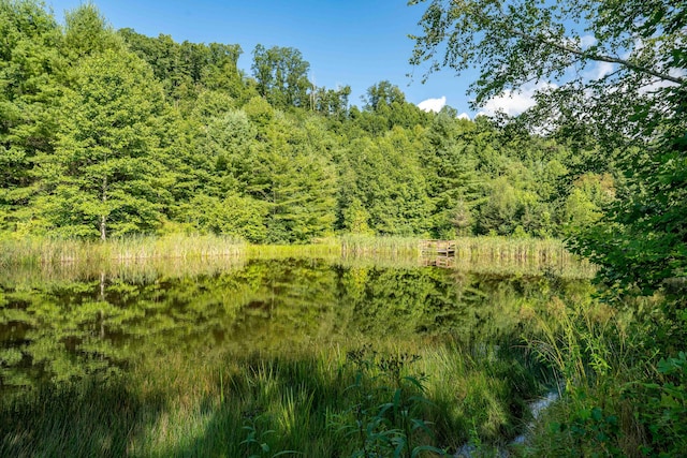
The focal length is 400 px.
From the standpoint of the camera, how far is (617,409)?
2527mm

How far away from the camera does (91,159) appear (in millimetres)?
19812

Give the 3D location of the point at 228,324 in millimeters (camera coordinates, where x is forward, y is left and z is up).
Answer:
(7727, 2239, -1854)

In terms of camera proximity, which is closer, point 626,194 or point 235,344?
point 626,194

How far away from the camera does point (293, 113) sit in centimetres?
5984

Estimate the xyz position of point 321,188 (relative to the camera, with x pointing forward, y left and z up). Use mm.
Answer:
(36156, 1998, 3704)

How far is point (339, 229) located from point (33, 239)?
26969mm

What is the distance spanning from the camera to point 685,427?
1.40 meters

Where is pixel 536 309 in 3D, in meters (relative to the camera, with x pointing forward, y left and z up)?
(8.19, -3.96, -1.66)

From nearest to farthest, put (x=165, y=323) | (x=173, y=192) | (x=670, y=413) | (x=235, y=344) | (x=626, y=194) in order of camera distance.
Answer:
(x=670, y=413), (x=626, y=194), (x=235, y=344), (x=165, y=323), (x=173, y=192)

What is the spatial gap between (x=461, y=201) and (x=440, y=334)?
3153 centimetres

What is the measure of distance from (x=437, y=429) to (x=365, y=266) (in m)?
16.0

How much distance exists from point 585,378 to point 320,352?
2816 mm

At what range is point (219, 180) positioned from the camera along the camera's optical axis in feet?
92.6

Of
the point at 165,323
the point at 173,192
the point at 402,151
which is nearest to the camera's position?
the point at 165,323

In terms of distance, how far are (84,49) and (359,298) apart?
84.5 feet

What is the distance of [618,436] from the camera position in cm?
196

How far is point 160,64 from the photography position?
5631 centimetres

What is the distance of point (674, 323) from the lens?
2688mm

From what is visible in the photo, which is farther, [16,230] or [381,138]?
[381,138]

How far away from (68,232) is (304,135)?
29490mm

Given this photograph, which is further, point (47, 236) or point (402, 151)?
point (402, 151)

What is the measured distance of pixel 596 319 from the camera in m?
6.24
